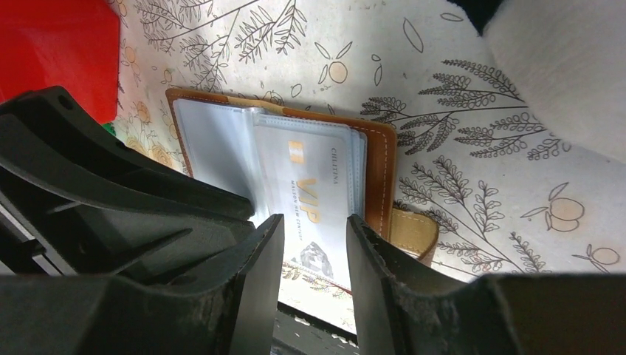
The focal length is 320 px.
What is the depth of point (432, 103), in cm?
12.0
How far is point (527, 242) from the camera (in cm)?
12.1
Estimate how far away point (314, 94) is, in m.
0.15
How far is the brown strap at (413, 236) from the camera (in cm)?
15.0
